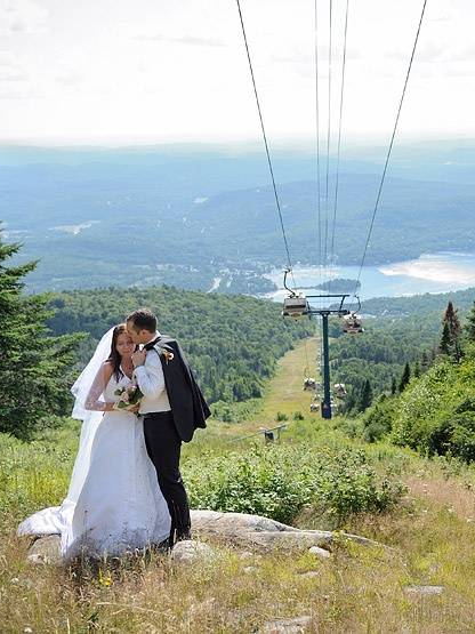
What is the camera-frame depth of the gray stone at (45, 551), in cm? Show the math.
Edge pixels: (26, 553), (60, 553)
Actual span parallel to the image plane ≈ 31.0 cm
Span in the image = 60 - 26 = 34 px
Focal length ≈ 720 px
Depth = focal length * actual span / span in the image = 720 * 31.0 / 34 = 656.5 cm
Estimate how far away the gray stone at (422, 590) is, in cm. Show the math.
Edge pixels: (404, 590), (444, 590)
Actual span parallel to the image plane ≈ 34.6 cm
Span in the image = 444 - 404 = 40 px
Depth = focal length * actual span / span in the image = 720 * 34.6 / 40 = 622.8 cm
